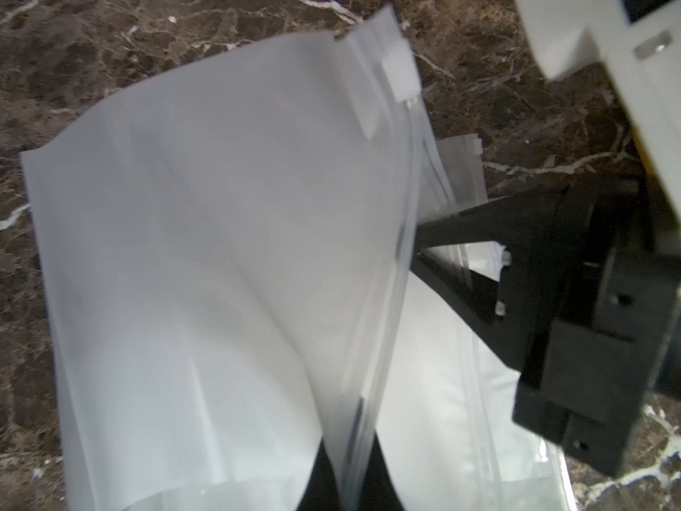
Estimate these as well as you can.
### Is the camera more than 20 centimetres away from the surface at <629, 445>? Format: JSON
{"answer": false}

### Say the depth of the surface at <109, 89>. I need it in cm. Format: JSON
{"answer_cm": 25.6}

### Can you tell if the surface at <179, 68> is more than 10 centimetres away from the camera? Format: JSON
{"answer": true}

